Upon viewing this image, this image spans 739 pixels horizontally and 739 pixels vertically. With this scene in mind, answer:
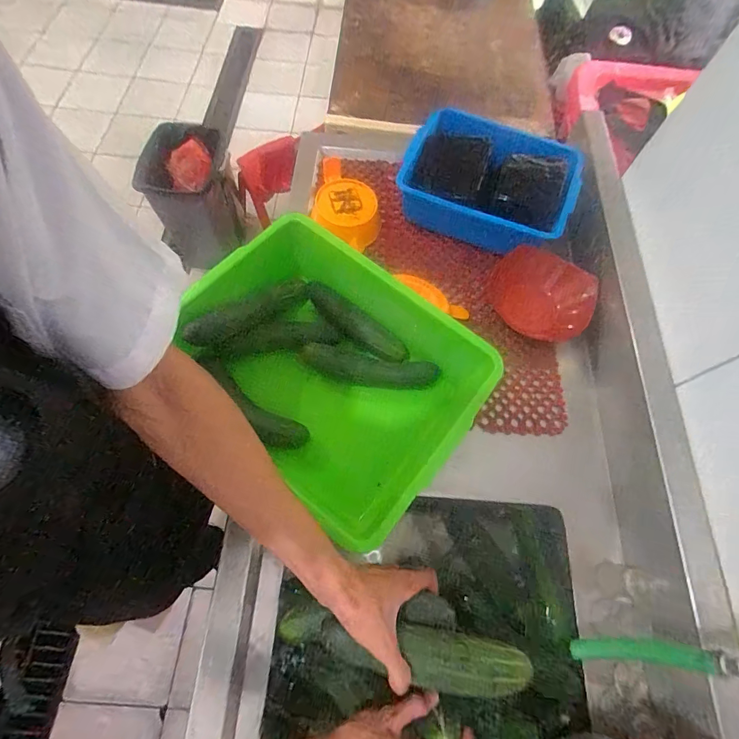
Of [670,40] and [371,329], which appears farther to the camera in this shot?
[670,40]

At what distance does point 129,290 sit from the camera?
0.281 metres

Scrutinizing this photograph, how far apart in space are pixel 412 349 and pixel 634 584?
42.6 cm

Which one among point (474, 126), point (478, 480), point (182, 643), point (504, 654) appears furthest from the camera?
point (182, 643)

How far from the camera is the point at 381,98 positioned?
36.80 inches

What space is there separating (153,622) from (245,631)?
965 millimetres

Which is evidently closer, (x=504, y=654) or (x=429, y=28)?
(x=504, y=654)

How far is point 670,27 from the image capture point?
3.283 ft

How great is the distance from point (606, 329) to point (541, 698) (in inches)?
20.63

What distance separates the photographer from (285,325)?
1.988ft

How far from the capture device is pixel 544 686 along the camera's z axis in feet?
1.650

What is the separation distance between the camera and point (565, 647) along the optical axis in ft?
1.694

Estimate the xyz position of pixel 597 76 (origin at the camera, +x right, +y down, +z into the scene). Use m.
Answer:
(0.594, -0.763, 1.027)

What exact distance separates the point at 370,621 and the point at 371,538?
82 millimetres

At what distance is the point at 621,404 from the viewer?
61.8 centimetres

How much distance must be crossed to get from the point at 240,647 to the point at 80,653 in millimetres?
1007

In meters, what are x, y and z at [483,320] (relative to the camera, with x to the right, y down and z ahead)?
(0.203, -0.088, 0.706)

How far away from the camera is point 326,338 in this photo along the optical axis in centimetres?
61.9

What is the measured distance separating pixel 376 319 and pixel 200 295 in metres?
0.260

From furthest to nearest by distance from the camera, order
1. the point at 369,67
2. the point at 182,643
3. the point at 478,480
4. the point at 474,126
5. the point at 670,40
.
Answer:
1. the point at 182,643
2. the point at 670,40
3. the point at 369,67
4. the point at 474,126
5. the point at 478,480

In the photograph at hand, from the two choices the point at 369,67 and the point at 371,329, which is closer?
the point at 371,329

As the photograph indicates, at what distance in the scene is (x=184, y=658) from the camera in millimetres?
1165

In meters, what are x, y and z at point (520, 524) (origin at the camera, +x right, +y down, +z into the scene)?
(0.221, 0.227, 0.578)
